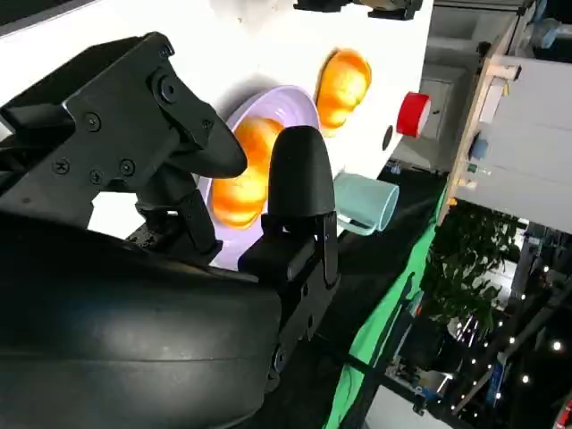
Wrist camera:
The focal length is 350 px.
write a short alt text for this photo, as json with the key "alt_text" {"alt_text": "a black robot gripper over a white table with a purple plate, bread and a mug"}
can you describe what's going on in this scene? a black robot gripper is reaching over a white table toward a light purple plate with an orange-brown piece of bread on it. another similar piece sits beside the plate, along with a pale teal mug and a red and white round object. the view is turned sideways, with a plant, some lights and green fabric in the background.
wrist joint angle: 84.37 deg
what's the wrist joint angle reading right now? 84.37 deg
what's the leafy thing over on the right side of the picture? it's a green plant.
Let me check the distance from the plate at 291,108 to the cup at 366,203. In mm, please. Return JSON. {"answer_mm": 240}
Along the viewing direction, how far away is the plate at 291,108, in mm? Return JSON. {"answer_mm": 374}
